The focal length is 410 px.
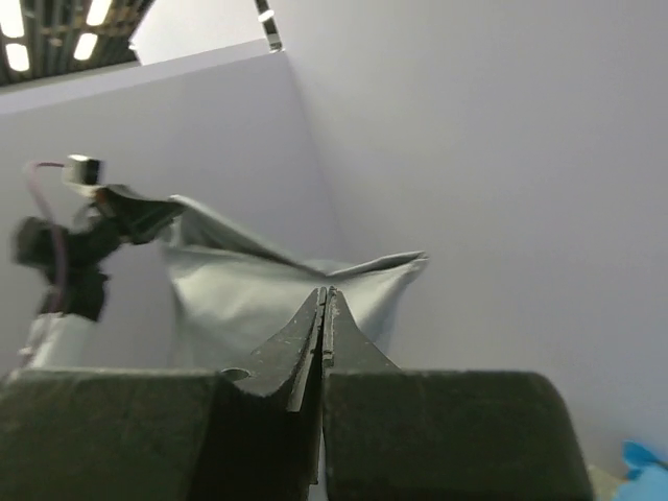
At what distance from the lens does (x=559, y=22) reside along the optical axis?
0.502m

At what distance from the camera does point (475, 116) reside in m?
0.659

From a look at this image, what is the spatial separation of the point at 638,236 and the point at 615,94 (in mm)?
189

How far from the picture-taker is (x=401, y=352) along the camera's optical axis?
1.144m

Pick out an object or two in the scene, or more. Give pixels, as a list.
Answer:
- case [240, 297]

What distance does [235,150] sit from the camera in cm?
96.5

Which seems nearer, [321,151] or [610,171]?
[610,171]

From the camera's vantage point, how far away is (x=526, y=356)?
78.5 centimetres

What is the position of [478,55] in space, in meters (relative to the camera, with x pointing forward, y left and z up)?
(0.610, -0.205, 0.289)

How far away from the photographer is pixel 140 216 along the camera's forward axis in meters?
0.619

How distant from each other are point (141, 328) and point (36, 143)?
0.410 meters

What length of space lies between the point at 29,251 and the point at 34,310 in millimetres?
294

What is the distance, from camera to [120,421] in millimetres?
32

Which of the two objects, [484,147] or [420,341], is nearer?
[484,147]

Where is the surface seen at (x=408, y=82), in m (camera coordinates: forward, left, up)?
(0.742, -0.121, 0.301)

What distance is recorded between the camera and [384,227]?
973mm

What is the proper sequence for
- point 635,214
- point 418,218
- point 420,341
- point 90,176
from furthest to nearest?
point 420,341, point 418,218, point 90,176, point 635,214

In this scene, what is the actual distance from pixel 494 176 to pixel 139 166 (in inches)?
27.38
